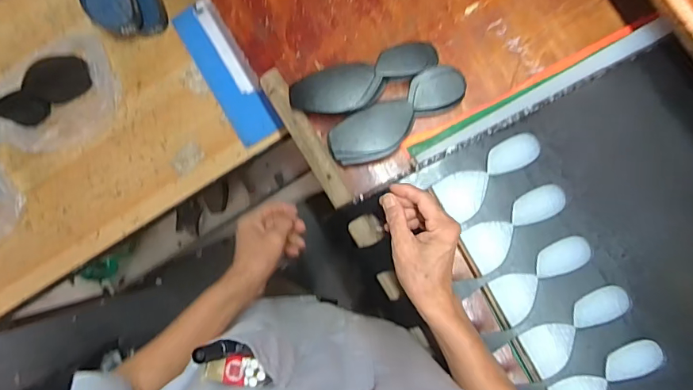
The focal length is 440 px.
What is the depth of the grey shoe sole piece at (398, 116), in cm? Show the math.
Edges: (333, 158), (464, 77)
Real size ~ 21.4 cm
Apparent size = sqrt((464 - 333)**2 + (158 - 77)**2) = 154 px
Distance = focal length * real size / apparent size = 440 * 21.4 / 154 = 61.1 cm
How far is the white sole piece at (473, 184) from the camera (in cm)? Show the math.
Edges: (443, 207), (540, 145)
Real size ~ 14.9 cm
Apparent size = sqrt((540 - 443)**2 + (207 - 145)**2) = 115 px
Distance = focal length * real size / apparent size = 440 * 14.9 / 115 = 57.0 cm
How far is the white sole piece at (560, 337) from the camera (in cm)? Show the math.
Edges: (530, 359), (629, 299)
Real size ~ 14.3 cm
Apparent size = sqrt((629 - 530)**2 + (359 - 299)**2) = 116 px
Distance = focal length * real size / apparent size = 440 * 14.3 / 116 = 54.2 cm
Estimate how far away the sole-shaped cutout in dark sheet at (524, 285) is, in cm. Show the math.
Edges: (498, 306), (590, 249)
Real size ~ 13.5 cm
Apparent size = sqrt((590 - 498)**2 + (306 - 249)**2) = 108 px
Distance = focal length * real size / apparent size = 440 * 13.5 / 108 = 55.0 cm
